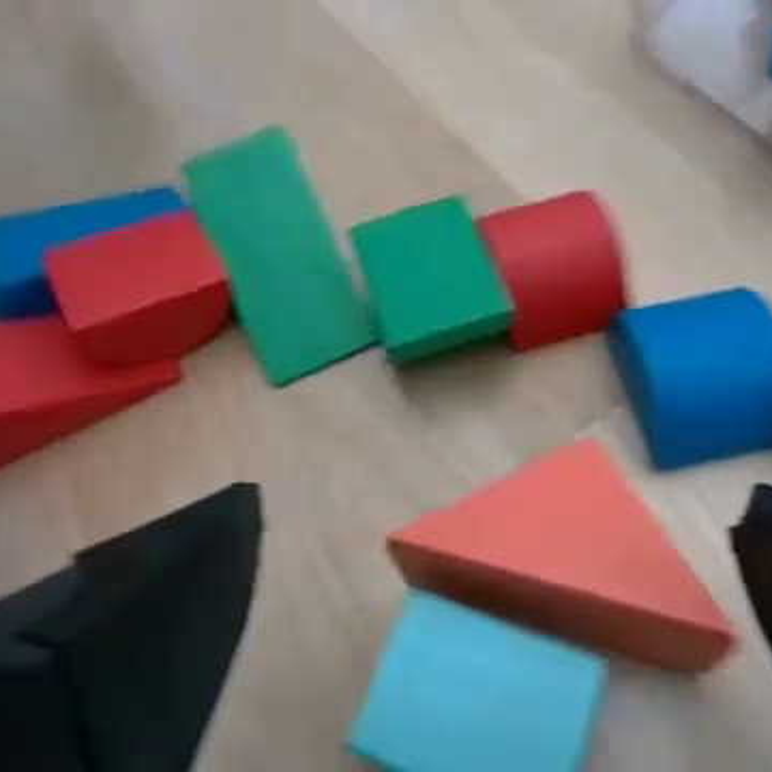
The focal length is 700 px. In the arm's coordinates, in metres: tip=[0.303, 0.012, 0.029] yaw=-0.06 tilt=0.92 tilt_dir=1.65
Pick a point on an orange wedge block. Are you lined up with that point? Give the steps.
Orange wedge block: pixel (577, 545)
Where the gripper would land if lowered straight down: (513, 533)
Gap right in the picture ~ 0.010 m
Gap up in the picture ~ -0.002 m
Picture right, in the arm's axes = (cos(yaw), sin(yaw)) = (cos(-0.06), sin(-0.06)) = (0.998, -0.060)
Picture up, in the arm's axes = (-sin(yaw), cos(yaw)) = (0.060, 0.998)
Move = gap right * picture right + gap up * picture up = 0.010 * (0.998, -0.060) + (-0.002) * (0.060, 0.998) = (0.010, -0.003) m
Goal = tip + move = (0.303, 0.012) + (0.010, -0.003) = (0.313, 0.009) m
Length of the move = sqrt(0.010**2 + (-0.003)**2) = 0.010 m
Lined up (within 0.02 m)? 0.010 < 0.02, so yes
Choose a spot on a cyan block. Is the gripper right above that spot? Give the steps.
Cyan block: pixel (470, 687)
Where the gripper would land if lowered straight down: (513, 533)
Gap right in the picture ~ -0.010 m
Gap up in the picture ~ -0.023 m
Picture right, in the arm's axes = (cos(yaw), sin(yaw)) = (cos(-0.06), sin(-0.06)) = (0.998, -0.060)
Picture up, in the arm's axes = (-sin(yaw), cos(yaw)) = (0.060, 0.998)
Move = gap right * picture right + gap up * picture up = -0.010 * (0.998, -0.060) + (-0.023) * (0.060, 0.998) = (-0.011, -0.022) m
Goal = tip + move = (0.303, 0.012) + (-0.011, -0.022) = (0.292, -0.010) m
Length of the move = sqrt((-0.011)**2 + (-0.022)**2) = 0.025 m
Lined up (within 0.02 m)? 0.025 >= 0.02, so no
